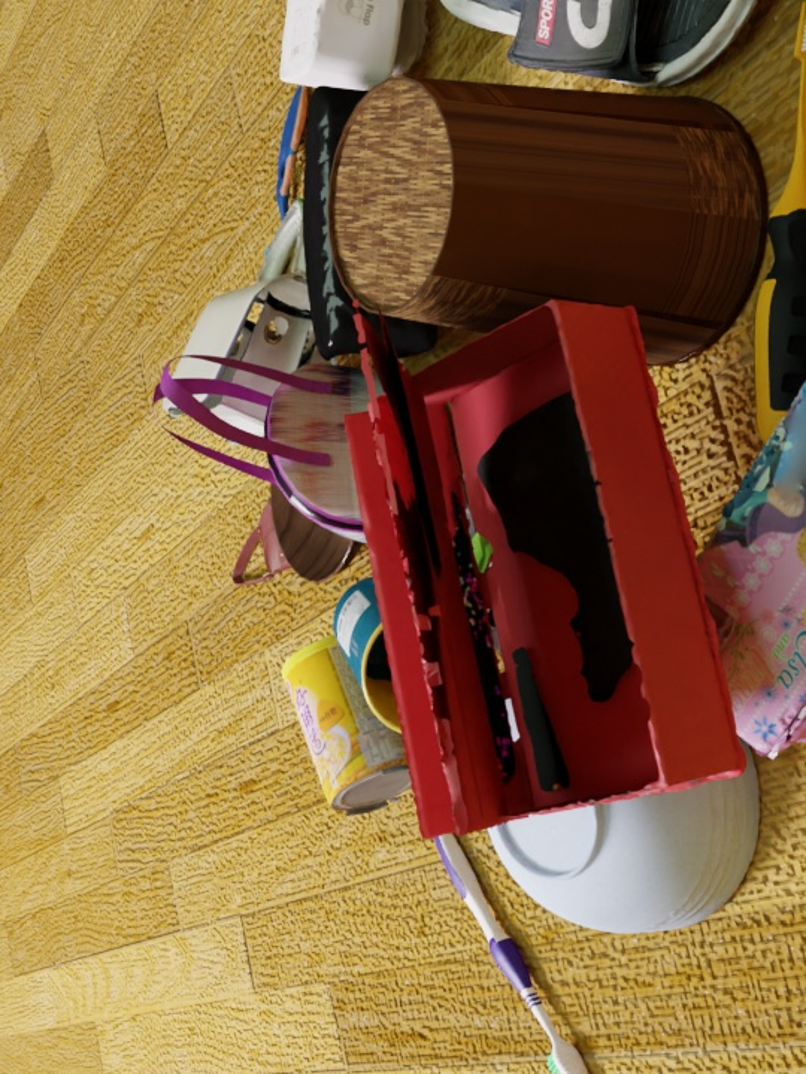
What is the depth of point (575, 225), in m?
0.570
